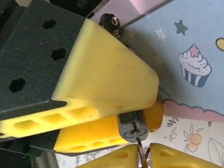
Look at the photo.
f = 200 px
[request] Along the viewing direction, how far away is the padlock @ (131, 128)? Use centimetres. Just the number.
[reply] 8.8
[request] Give me the side offset to the padlock @ (131, 128), measured from the fingertips. Use centimetres.
[reply] 0.6 left
